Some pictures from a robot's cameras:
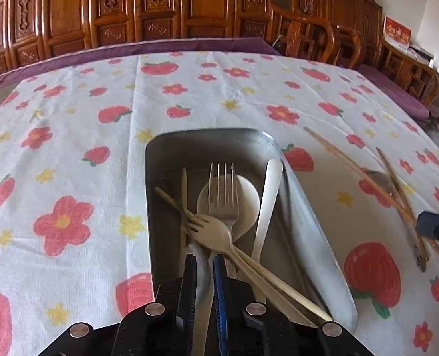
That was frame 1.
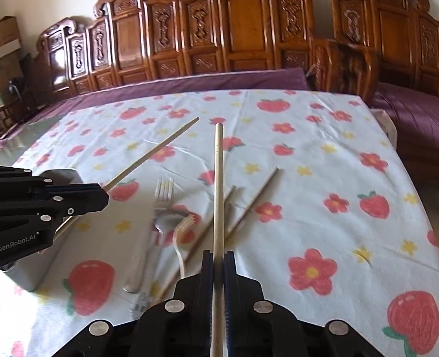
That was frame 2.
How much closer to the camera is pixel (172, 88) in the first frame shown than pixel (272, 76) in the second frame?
63.9 centimeters

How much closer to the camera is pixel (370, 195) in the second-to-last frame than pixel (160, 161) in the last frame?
14.9 centimeters

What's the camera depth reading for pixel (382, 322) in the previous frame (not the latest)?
16.2 centimeters

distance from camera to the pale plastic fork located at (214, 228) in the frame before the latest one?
18.4 centimeters

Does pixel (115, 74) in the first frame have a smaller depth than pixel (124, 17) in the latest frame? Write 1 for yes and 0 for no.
1

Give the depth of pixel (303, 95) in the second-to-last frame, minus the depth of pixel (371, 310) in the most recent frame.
26.4 centimeters

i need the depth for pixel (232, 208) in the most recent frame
31.8 centimeters

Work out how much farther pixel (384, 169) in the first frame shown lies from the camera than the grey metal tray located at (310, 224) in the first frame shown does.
14.2 centimeters

